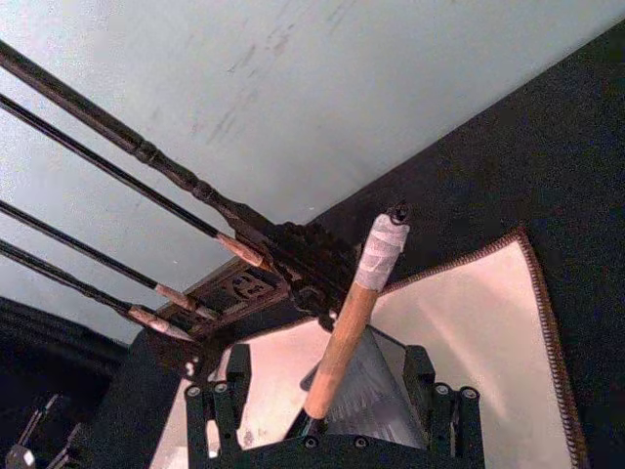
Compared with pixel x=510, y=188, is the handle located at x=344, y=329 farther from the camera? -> nope
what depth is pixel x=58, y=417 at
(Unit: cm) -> ~46.1 centimetres
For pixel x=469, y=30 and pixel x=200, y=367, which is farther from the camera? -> pixel x=200, y=367
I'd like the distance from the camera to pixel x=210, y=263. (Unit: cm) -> ~63.4 centimetres
